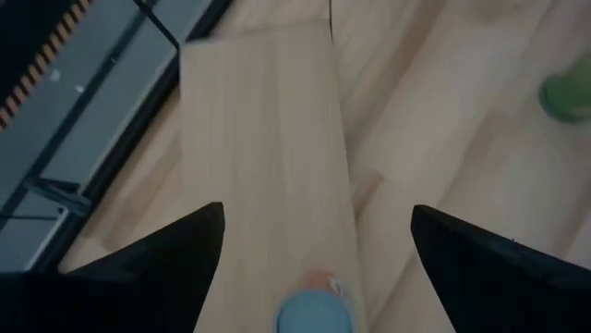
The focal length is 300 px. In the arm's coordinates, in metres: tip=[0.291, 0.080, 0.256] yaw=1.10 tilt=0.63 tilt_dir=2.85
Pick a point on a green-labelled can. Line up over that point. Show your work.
Green-labelled can: pixel (565, 91)
Spot straight below the gripper: (335, 240)
Error right in the image ~ 0.258 m
Error up in the image ~ 0.156 m
Image right, in the arm's axes = (cos(yaw), sin(yaw)) = (cos(1.10), sin(1.10)) = (0.454, 0.891)
Image up, in the arm's axes = (-sin(yaw), cos(yaw)) = (-0.891, 0.454)
Move = error right * image right + error up * image up = 0.258 * (0.454, 0.891) + 0.156 * (-0.891, 0.454) = (-0.022, 0.301) m
New position = tip + move = (0.291, 0.080) + (-0.022, 0.301) = (0.269, 0.381) m
Distance to move = sqrt((-0.022)**2 + 0.301**2) = 0.302 m
Lined up before the move (within 0.02 m)? 0.302 >= 0.02, so no
